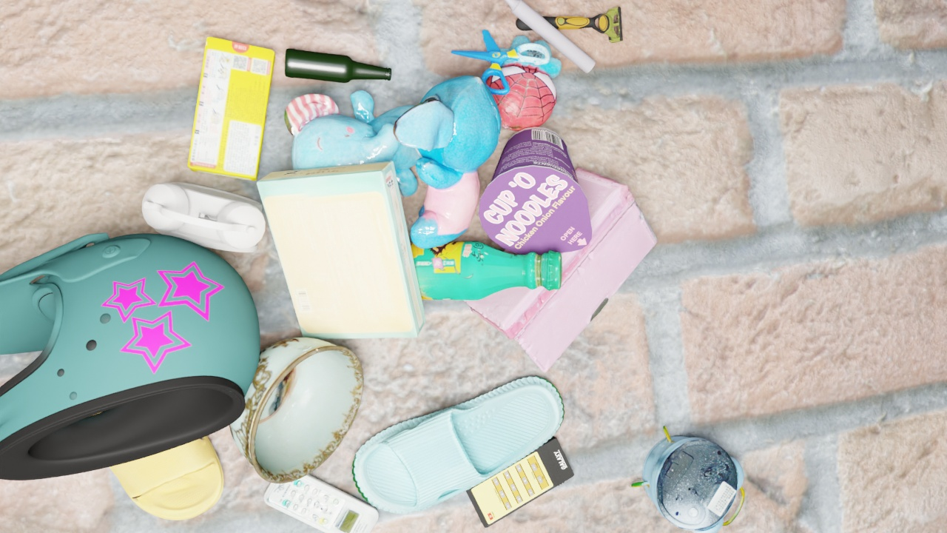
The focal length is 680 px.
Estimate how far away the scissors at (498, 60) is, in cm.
81.9
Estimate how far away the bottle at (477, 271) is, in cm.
78.0
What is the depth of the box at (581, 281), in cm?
85.4
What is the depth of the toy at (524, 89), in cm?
84.0
